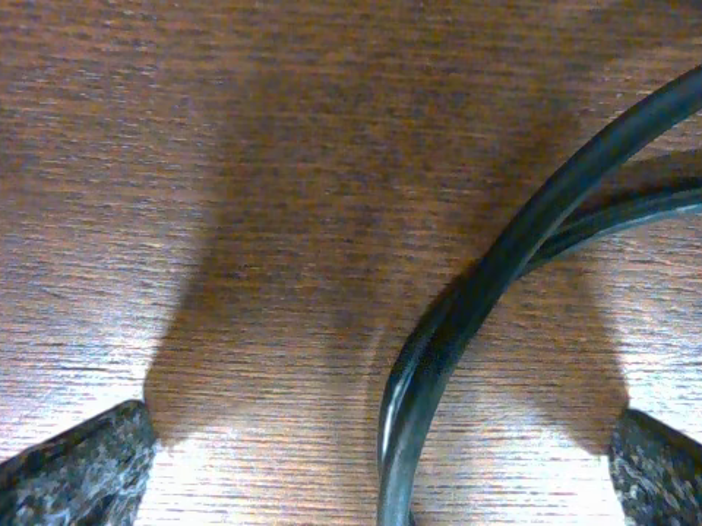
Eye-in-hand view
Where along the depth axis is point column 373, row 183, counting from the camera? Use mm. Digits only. 81
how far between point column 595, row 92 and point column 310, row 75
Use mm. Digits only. 46
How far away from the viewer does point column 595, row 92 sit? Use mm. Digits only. 73
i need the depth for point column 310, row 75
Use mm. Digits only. 77
